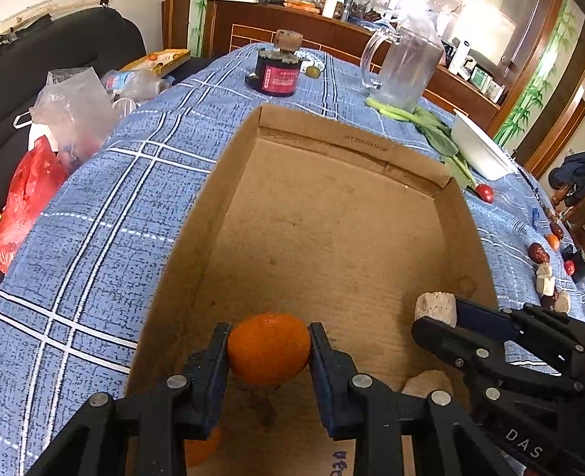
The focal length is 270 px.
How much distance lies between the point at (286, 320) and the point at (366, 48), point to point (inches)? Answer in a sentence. It comes to 15 inches.
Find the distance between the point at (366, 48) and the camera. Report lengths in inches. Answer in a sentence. That's 12 inches.
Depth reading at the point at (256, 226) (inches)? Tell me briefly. 7 inches, roughly.
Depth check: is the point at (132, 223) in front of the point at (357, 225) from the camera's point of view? Yes
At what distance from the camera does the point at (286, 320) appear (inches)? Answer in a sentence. The depth is 4 inches.
